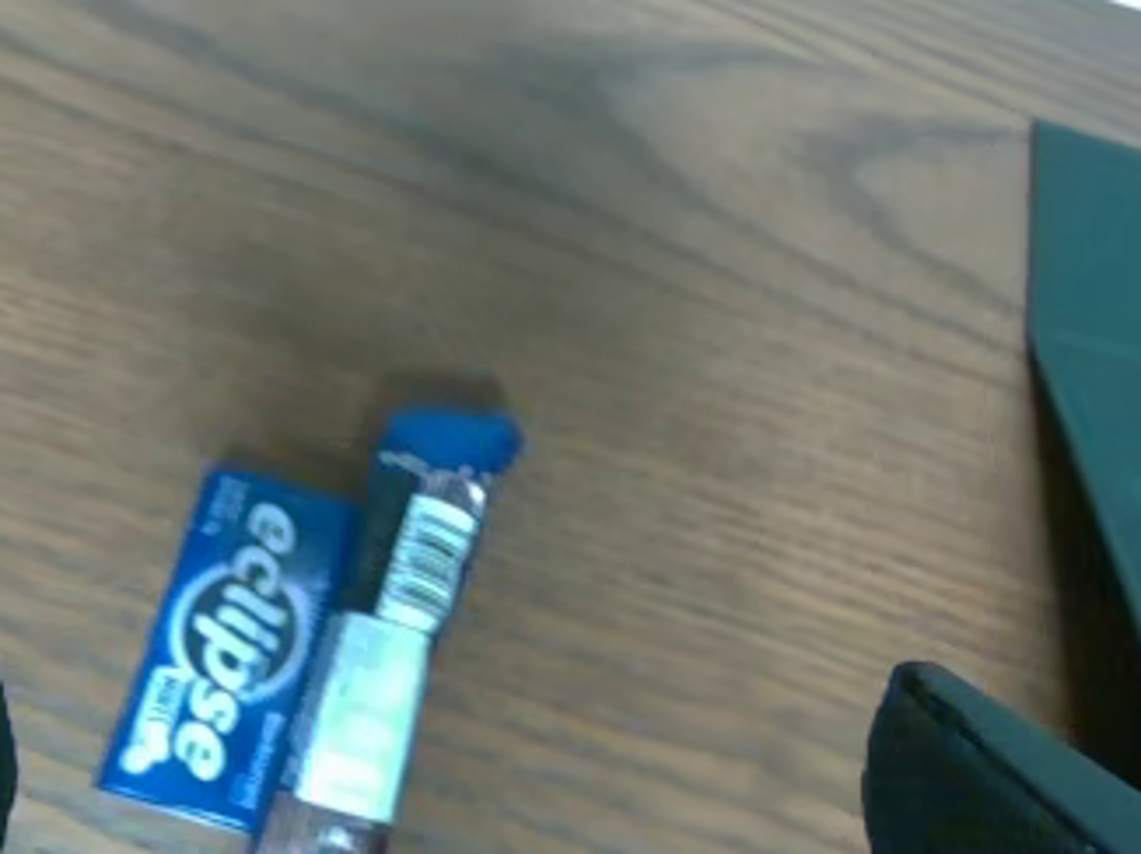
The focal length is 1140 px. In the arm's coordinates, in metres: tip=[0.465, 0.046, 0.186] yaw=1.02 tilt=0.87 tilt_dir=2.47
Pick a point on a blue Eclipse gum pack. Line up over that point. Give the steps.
Blue Eclipse gum pack: at (201, 736)
Spot straight below the gripper: (313, 777)
Error right in the image ~ -0.024 m
Error up in the image ~ 0.007 m
Image right, in the arm's axes = (cos(yaw), sin(yaw)) = (cos(1.02), sin(1.02)) = (0.523, 0.852)
Image up, in the arm's axes = (-sin(yaw), cos(yaw)) = (-0.852, 0.523)
Move = error right * image right + error up * image up = -0.024 * (0.523, 0.852) + 0.007 * (-0.852, 0.523) = (-0.019, -0.017) m
Target = tip + move = (0.465, 0.046) + (-0.019, -0.017) = (0.446, 0.029) m
Length of the move = sqrt((-0.019)**2 + (-0.017)**2) = 0.025 m
Already lined up (within 0.02 m)? 0.025 >= 0.02, so no
